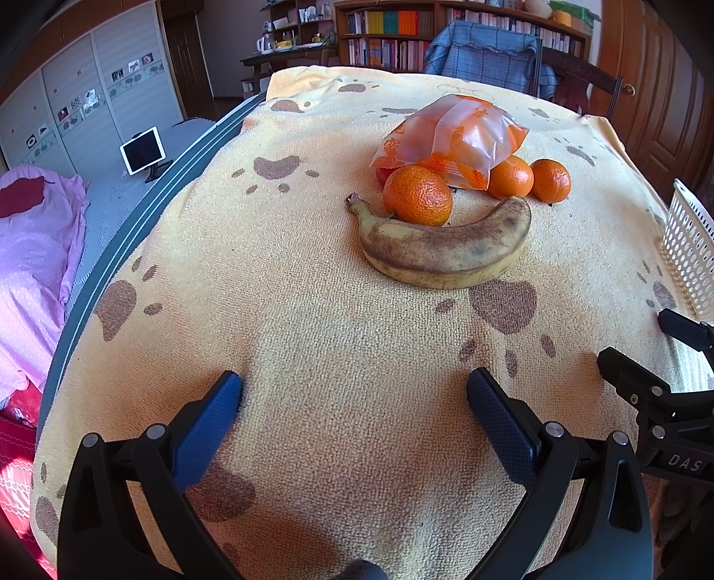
| deeper object, the tablet at (x=143, y=149) vs pixel (x=508, y=232) | The tablet at (x=143, y=149) |
| distant one of the spotted brown-yellow banana at (x=443, y=250), pixel (x=374, y=432) | The spotted brown-yellow banana at (x=443, y=250) |
| the yellow paw-print cloth at (x=312, y=312) z-depth | 0.131 m |
| farther from viewpoint pixel (x=557, y=152) vs pixel (x=314, y=454) | Pixel (x=557, y=152) |
| the orange plastic bag at (x=451, y=136) depth (from camera) | 0.122 m |
| pixel (x=259, y=341) range from camera | 0.122 m |
| pixel (x=426, y=241) distance from lens | 0.122 m |
